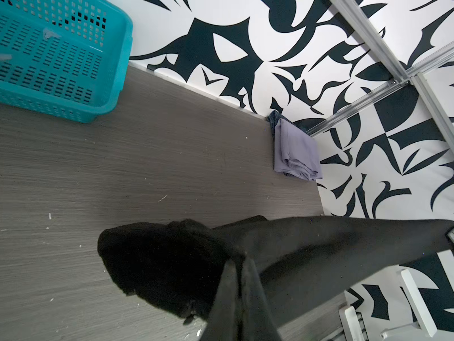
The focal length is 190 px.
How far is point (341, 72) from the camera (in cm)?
67.9
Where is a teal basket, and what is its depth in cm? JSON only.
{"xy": [44, 52], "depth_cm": 39.5}
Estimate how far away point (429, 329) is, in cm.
49.2
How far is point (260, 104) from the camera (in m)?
0.768
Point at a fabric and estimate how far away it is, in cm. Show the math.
Position in the image: (296, 147)
Opposite edges: (297, 177), (298, 128)
Apparent size = sqrt((298 - 297)**2 + (177 - 128)**2) = 49 px
True size ~ 19.4 cm
Distance = focal length * true size / apparent size = 190 * 19.4 / 49 = 75.2 cm
